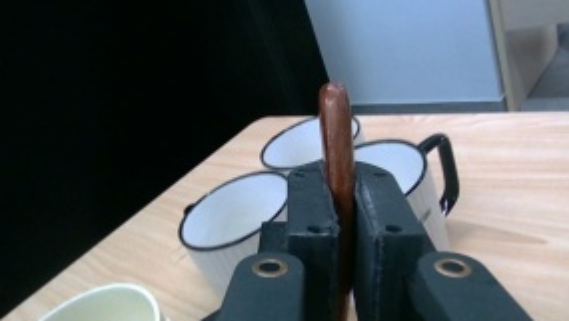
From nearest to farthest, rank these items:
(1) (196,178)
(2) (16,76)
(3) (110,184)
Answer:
(1) (196,178) → (2) (16,76) → (3) (110,184)

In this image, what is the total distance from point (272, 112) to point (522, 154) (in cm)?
147.5

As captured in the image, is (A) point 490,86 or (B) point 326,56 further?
(B) point 326,56

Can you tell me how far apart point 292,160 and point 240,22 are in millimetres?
1373

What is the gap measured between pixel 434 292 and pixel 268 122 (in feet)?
2.132

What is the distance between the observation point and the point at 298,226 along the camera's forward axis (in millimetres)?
80

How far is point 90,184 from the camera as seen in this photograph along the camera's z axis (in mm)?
1402

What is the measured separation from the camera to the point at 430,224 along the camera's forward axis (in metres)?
0.262

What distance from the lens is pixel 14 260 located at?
1249 mm

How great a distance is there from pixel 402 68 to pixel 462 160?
138.5cm

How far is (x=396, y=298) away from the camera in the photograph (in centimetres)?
7.8

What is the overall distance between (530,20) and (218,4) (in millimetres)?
1077

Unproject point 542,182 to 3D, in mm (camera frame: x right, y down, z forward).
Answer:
(212, 18, 347)

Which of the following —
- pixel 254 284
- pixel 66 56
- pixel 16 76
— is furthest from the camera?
pixel 66 56

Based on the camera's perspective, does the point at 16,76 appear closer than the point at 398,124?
No

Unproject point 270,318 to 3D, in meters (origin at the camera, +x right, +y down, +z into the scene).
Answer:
(-0.002, 0.022, 0.059)

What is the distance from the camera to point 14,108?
1.235m

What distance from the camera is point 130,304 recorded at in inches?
11.06

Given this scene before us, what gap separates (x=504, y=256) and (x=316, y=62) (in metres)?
1.446

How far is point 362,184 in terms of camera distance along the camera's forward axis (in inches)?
3.76

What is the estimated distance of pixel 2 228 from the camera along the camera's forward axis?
1225mm

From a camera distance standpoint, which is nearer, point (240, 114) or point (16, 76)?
point (16, 76)

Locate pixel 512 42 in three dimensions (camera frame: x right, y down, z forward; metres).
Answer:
(0.783, -0.405, 1.464)
